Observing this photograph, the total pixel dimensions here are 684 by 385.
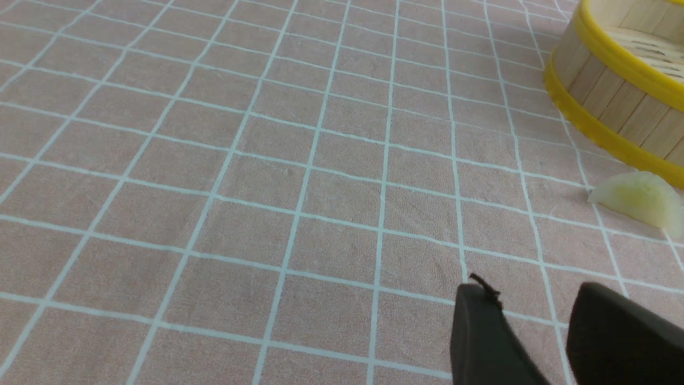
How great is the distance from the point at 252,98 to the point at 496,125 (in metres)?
0.192

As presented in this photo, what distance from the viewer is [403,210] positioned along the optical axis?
0.971 ft

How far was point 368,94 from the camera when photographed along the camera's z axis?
0.381 meters

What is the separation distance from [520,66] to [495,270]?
0.268m

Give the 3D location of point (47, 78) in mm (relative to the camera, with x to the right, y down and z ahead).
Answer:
(-195, -78, 317)

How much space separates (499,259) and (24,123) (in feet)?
0.950

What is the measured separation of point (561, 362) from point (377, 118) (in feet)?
0.663

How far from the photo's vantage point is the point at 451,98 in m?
0.404

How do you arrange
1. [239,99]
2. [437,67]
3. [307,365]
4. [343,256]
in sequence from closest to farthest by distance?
[307,365] < [343,256] < [239,99] < [437,67]

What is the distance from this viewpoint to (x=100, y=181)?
10.39 inches

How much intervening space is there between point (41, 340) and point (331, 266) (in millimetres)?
131

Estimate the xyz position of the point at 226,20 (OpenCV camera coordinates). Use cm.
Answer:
(-10.3, -15.4, 41.8)

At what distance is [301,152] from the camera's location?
0.315 metres

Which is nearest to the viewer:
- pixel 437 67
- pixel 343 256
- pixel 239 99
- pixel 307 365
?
pixel 307 365

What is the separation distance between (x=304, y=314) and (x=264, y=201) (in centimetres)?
7.6

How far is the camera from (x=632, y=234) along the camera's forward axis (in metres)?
0.325

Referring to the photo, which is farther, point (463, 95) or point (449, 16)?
point (449, 16)

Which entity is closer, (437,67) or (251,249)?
(251,249)

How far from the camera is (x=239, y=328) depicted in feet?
0.720

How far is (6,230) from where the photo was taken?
0.232 m

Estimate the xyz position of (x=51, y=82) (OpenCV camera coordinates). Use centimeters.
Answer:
(-19.1, -7.6, 31.5)

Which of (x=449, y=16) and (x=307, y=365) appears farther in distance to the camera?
(x=449, y=16)

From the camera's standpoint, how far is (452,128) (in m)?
0.371
